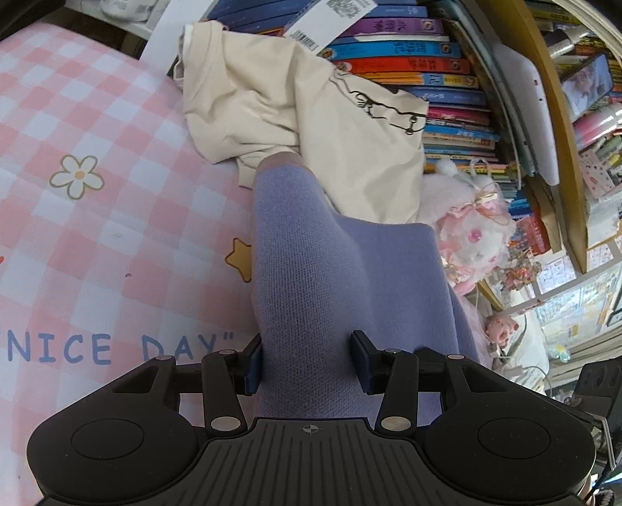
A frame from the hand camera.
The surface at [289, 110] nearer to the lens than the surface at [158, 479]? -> No.
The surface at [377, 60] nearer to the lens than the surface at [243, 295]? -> No.
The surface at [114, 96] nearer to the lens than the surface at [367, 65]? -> Yes.
